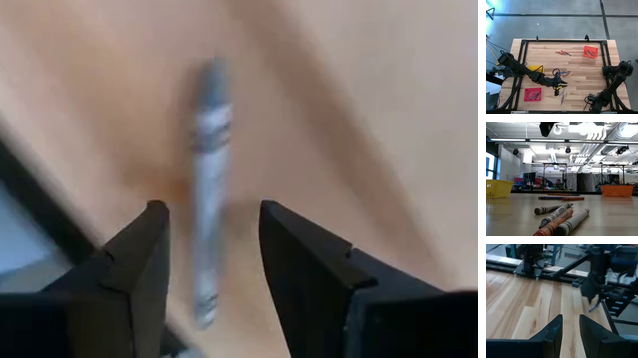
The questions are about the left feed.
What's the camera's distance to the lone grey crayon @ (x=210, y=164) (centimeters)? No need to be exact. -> about 11 centimeters
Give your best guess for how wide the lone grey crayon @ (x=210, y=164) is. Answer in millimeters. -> about 10 millimeters
